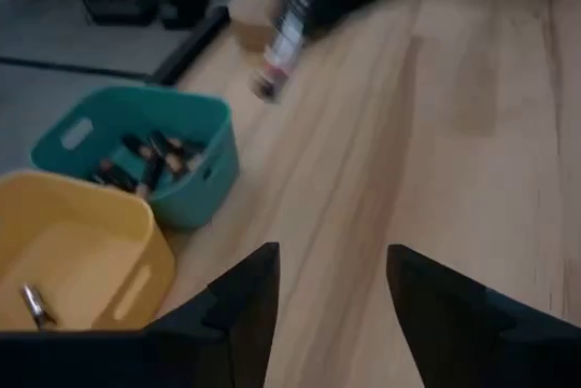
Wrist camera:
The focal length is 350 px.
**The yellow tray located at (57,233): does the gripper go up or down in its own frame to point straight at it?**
To aim directly at the yellow tray located at (57,233), the end effector must shift, in its own frame, down.

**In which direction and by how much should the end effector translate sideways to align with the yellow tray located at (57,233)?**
I'd say 21.3 cm left.

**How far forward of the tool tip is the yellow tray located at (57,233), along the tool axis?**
The yellow tray located at (57,233) is 16.2 cm ahead.

